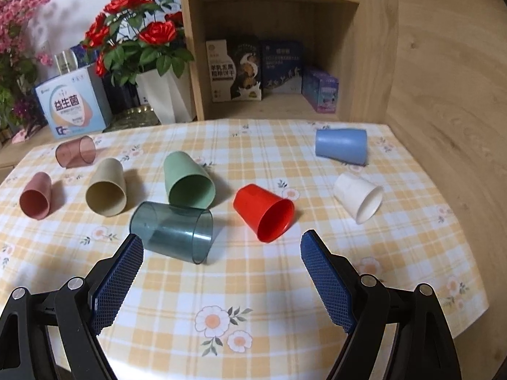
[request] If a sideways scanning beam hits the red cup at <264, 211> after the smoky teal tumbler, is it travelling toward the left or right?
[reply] right
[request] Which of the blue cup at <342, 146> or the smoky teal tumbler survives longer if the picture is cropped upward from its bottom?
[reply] the blue cup
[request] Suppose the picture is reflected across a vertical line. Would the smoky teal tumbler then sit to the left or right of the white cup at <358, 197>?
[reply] right
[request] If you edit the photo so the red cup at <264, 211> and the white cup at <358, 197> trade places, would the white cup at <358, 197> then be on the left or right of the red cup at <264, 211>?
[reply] left
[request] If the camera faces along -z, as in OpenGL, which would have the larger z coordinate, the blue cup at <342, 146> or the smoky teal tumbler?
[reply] the smoky teal tumbler
